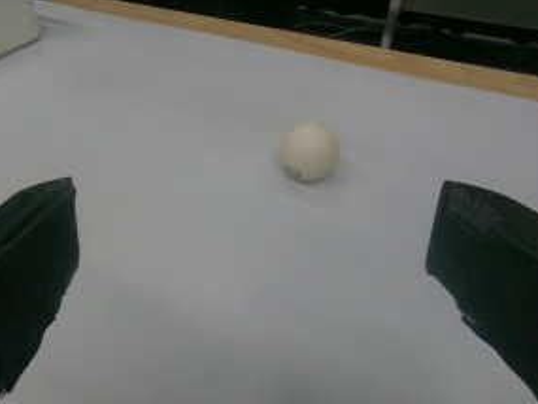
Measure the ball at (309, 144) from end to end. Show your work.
Actual size ≈ 3.9 cm
Endpoints: (309, 123), (309, 182)
Apparent size = 182 − 123 = 59 px
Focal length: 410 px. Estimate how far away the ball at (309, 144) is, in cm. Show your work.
Distance from the camera = focal length × actual size / apparent size = 410 × 3.9 / 59 = 27.1 cm
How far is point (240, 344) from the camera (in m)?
0.204
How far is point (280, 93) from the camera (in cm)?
39.0
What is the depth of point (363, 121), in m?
0.348
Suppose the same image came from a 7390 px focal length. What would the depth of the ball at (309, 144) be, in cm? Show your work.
Distance from the camera = focal length × actual size / apparent size = 7390 × 3.9 / 59 = 488.5 cm
